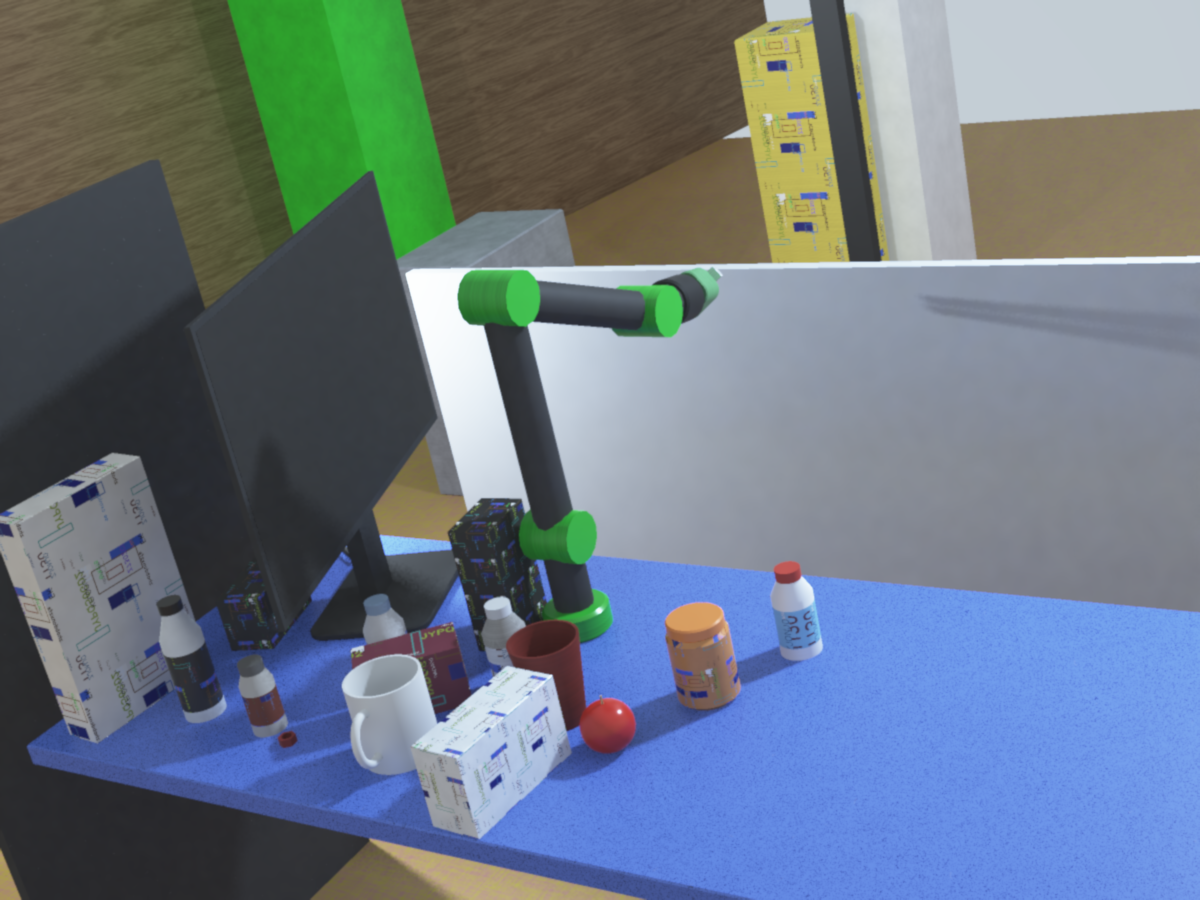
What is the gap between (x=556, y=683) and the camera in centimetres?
188.5

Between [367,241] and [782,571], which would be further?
[367,241]

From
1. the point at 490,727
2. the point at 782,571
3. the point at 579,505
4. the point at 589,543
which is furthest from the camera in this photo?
the point at 579,505

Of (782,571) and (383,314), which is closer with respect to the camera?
(782,571)

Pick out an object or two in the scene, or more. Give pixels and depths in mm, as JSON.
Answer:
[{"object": "nut", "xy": [287, 739], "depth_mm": 2008}, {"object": "bottle", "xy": [189, 662], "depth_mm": 2078}]

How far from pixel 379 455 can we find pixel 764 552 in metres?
0.64

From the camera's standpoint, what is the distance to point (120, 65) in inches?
193.82

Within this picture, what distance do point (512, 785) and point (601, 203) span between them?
4.79 meters

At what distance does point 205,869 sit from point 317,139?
2810 mm

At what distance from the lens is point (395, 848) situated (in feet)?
9.35

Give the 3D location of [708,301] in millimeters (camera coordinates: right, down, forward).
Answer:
(144, -196, 2266)

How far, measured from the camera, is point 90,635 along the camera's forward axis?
2.09 metres

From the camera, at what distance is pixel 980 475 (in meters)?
2.35

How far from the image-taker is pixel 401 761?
1.90m

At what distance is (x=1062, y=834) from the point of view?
1.58m

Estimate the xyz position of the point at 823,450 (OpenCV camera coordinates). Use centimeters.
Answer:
(32.2, 0.1, 246.8)

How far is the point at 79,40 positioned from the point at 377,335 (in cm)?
290.0

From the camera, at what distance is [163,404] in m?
2.46
